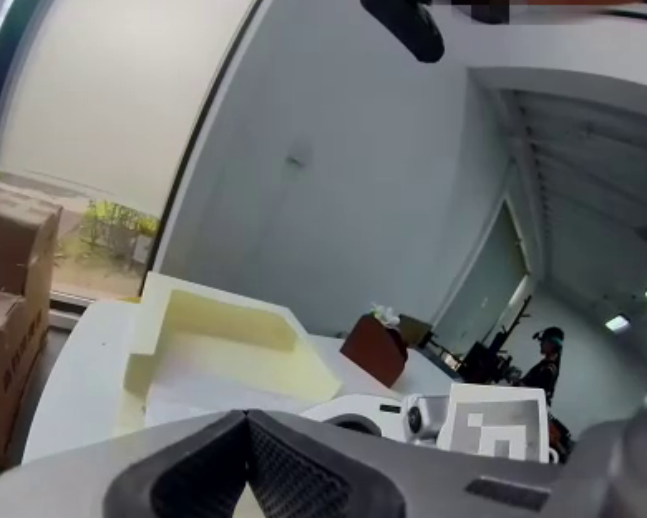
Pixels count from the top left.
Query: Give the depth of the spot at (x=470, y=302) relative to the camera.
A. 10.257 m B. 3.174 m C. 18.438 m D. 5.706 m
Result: B
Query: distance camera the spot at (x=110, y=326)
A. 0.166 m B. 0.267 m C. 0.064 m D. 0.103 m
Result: B
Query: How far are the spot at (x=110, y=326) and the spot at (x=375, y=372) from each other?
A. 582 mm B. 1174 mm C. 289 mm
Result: A
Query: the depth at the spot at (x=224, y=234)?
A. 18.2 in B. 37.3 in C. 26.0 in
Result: B
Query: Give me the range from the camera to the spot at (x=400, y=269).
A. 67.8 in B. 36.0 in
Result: A
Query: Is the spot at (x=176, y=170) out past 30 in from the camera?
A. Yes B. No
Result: A
